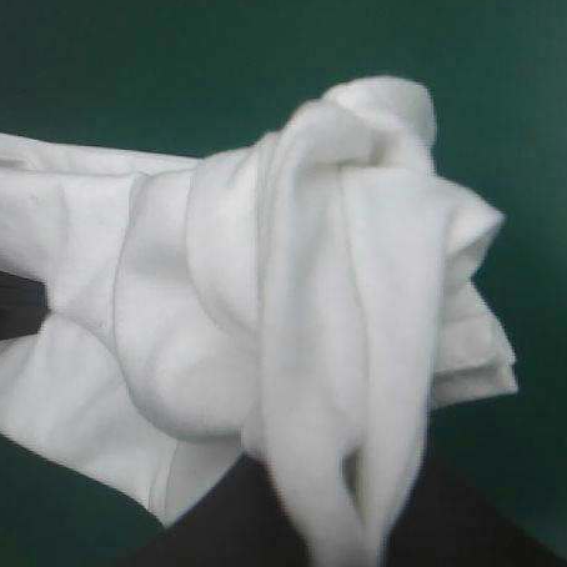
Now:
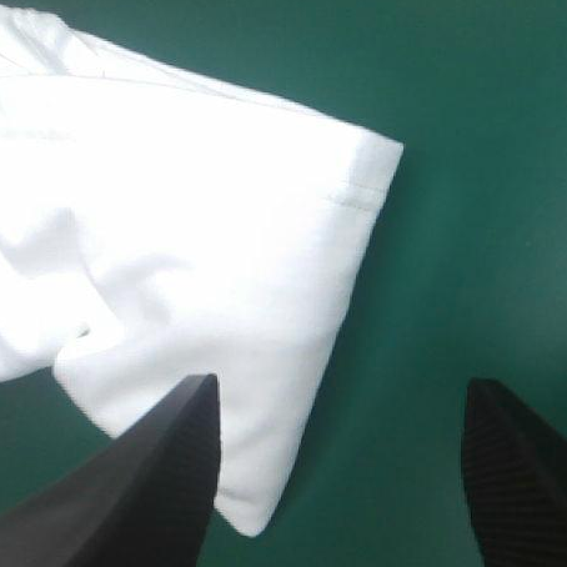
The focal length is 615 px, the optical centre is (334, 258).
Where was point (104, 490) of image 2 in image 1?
on the gripper
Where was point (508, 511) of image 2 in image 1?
on the gripper
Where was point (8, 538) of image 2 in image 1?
on the gripper
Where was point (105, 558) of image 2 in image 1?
on the gripper
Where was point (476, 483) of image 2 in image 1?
on the gripper
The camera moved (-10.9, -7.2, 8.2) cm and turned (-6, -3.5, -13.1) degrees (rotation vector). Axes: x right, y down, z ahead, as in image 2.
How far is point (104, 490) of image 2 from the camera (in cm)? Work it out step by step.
Match in image 1: it moves with the camera, so can't triangulate
Depth by eye ≈ 7.8 cm
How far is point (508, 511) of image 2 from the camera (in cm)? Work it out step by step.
Match in image 1: it moves with the camera, so can't triangulate
Depth by eye ≈ 9.5 cm
